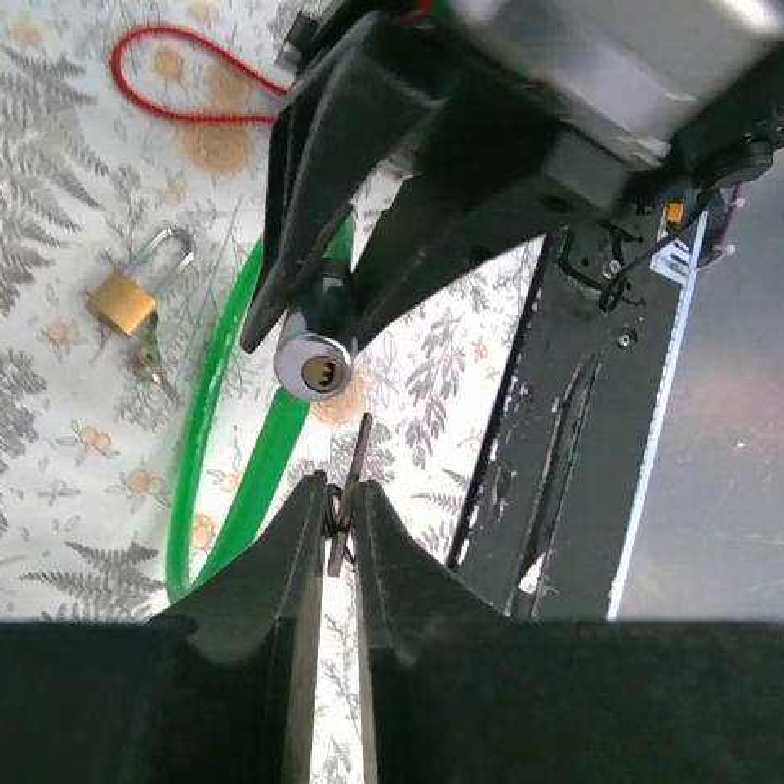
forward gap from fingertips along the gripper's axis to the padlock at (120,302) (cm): 21.0
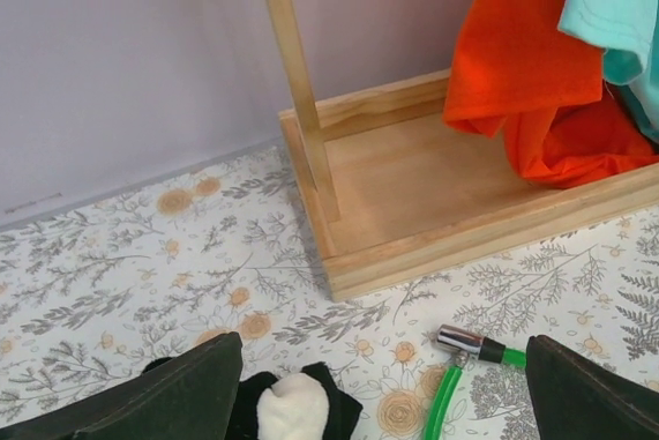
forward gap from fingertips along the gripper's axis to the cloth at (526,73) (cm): 19.4
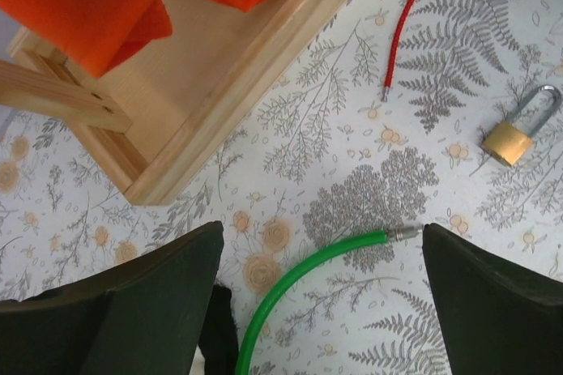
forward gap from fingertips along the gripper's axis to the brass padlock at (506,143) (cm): 12.2
